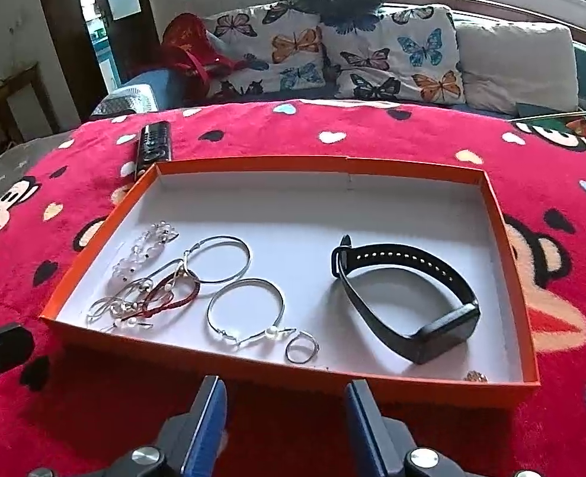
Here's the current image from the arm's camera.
Q: Need depth of the spot at pixel (377, 321) from the camera.
A: Around 18.5 centimeters
Q: depth of the spot at pixel (259, 210)
A: Around 30.0 centimeters
Q: Estimate the distance between the camera and the spot at pixel (107, 143).
A: Around 49.0 centimeters
Q: How far is the spot at pixel (377, 321) away from the spot at pixel (107, 143)?
A: Around 48.6 centimeters
